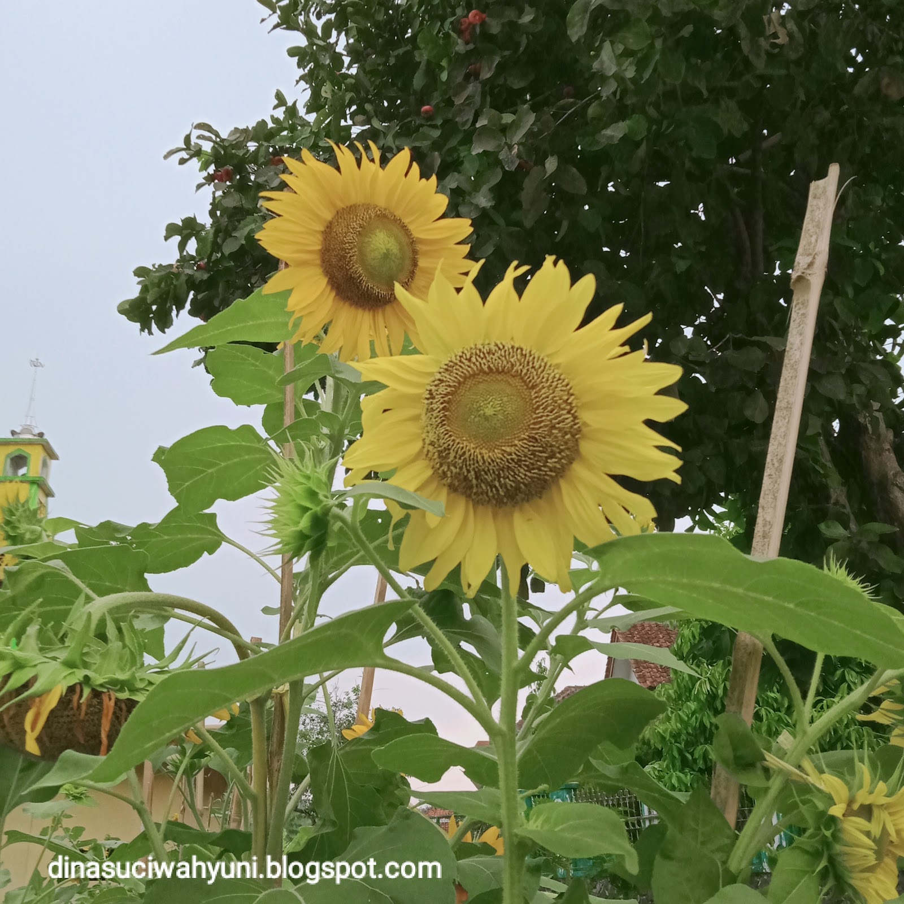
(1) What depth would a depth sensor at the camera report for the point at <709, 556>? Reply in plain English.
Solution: The distance from the camera to the point at <709, 556> comes out to 84 centimeters.
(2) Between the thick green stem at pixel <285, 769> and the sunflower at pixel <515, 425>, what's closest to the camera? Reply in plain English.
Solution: Between the thick green stem at pixel <285, 769> and the sunflower at pixel <515, 425>, the lens is nearest to the sunflower.
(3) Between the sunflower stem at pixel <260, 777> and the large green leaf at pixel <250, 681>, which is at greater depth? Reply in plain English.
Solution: Ranking the sunflower stem at pixel <260, 777> and the large green leaf at pixel <250, 681> by depth, the farther comes out as the sunflower stem.
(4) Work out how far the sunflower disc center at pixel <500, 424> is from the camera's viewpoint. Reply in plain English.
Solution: The sunflower disc center at pixel <500, 424> lies at roughly 94 centimeters from the camera.
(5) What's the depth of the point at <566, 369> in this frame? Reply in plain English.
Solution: The point at <566, 369> lies at roughly 94 centimeters from the camera.
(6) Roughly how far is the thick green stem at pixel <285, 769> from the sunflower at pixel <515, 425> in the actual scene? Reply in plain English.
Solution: The real-world distance between the thick green stem at pixel <285, 769> and the sunflower at pixel <515, 425> is approximately 37 centimeters.
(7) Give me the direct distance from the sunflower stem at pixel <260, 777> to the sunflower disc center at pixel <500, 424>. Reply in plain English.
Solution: In the real scene, the sunflower stem at pixel <260, 777> and the sunflower disc center at pixel <500, 424> are separated by 40 centimeters, point to point.
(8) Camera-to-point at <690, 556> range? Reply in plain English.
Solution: The picture puts the point at <690, 556> at a depth of 85 centimeters.
